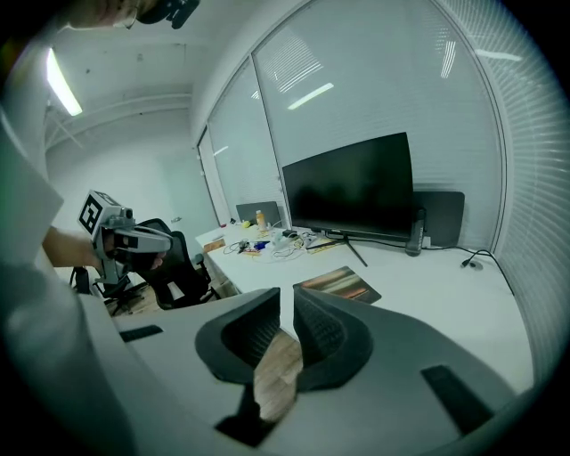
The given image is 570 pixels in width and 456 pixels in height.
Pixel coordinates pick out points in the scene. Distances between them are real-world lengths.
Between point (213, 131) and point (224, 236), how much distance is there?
152.0 cm

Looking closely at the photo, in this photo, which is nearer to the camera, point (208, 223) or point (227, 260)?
point (227, 260)

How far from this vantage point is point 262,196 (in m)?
1.236

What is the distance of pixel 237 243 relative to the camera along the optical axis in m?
1.053

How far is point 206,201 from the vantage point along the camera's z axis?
8.491ft

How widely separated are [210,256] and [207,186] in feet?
7.193

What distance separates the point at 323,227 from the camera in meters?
0.660

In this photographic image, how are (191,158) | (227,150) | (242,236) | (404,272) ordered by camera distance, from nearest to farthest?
(404,272)
(242,236)
(227,150)
(191,158)

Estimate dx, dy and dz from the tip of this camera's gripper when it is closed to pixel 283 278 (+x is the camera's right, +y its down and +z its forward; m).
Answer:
(-0.001, 0.172, 0.435)

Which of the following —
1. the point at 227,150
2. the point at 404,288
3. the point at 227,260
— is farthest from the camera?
the point at 227,150

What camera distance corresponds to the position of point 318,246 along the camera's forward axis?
71.1 centimetres

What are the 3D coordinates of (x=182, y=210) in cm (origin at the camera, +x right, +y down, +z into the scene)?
(-209.8, -28.2, 234.6)

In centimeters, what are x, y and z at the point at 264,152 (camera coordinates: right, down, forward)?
(-16.6, -58.2, 101.2)

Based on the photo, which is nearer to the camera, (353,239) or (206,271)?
(353,239)

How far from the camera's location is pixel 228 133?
130.3cm

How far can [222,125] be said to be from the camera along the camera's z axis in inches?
53.09

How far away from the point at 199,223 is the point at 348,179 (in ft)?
9.564

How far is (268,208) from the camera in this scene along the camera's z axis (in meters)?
1.180

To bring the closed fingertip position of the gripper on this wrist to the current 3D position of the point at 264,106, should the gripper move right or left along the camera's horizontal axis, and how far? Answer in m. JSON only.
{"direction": "left", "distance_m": 0.151}

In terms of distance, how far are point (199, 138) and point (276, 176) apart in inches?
87.63

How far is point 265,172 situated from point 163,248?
1019 millimetres

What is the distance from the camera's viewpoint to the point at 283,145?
86.9cm

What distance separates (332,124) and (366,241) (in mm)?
645

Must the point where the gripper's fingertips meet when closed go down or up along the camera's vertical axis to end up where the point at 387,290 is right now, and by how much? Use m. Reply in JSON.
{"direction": "down", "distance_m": 0.157}

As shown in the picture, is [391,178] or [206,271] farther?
[206,271]

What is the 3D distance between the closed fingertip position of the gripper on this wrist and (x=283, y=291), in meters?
0.408

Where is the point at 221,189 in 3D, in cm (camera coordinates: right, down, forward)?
(-98.3, -54.1, 192.3)
